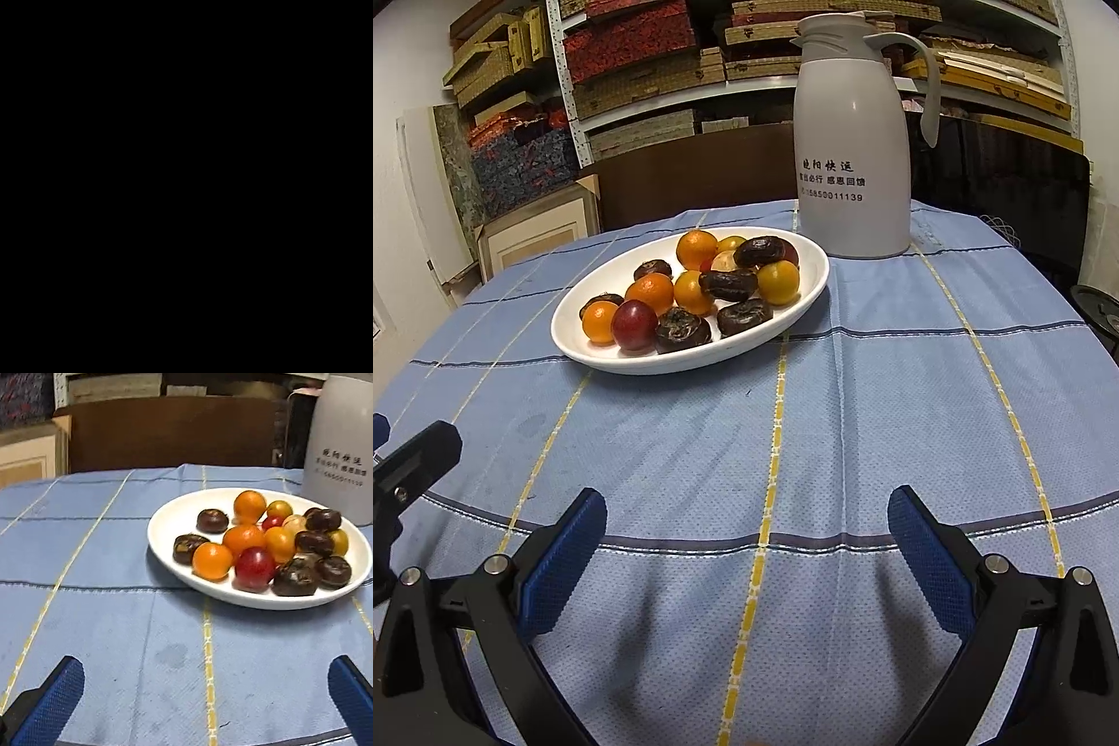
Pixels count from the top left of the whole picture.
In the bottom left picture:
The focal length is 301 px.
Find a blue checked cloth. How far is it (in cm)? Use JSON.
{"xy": [111, 645], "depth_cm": 23.3}
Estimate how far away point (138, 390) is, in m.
1.024
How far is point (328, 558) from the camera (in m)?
0.292
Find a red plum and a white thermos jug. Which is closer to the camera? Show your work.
Red plum: at (254, 567), depth ≈ 26.6 cm
White thermos jug: at (348, 432), depth ≈ 36.8 cm
Comparison: 26.6 < 36.8
Answer: red plum
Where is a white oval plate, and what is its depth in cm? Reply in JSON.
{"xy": [160, 543], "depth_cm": 31.4}
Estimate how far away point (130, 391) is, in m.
1.022
